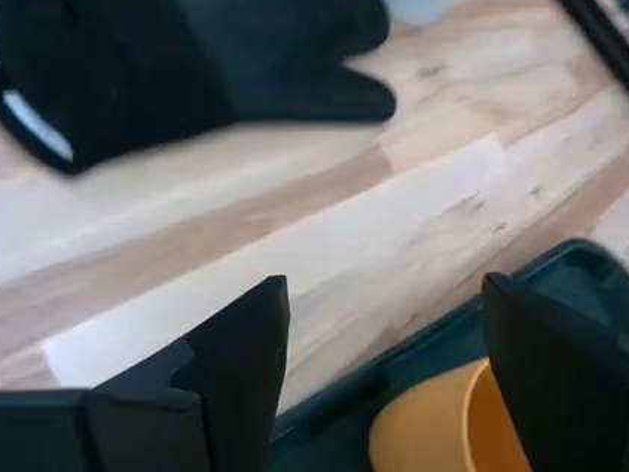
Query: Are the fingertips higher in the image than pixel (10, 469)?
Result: Yes.
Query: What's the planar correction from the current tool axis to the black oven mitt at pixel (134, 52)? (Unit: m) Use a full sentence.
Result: Aligning the claw with the black oven mitt at pixel (134, 52) in the gripper's frame takes 0.139m to the left and 0.046m up.
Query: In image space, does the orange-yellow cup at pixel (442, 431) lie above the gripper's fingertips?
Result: No.
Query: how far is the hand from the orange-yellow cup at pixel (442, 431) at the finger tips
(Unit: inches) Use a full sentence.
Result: From the fingertips, the distance to the orange-yellow cup at pixel (442, 431) comes to 5.3in.
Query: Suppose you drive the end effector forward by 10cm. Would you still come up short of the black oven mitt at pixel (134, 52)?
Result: Yes
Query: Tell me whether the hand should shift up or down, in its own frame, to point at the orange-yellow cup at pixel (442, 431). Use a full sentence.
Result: In the end effector's frame, the vertical direction toward the orange-yellow cup at pixel (442, 431) is down.
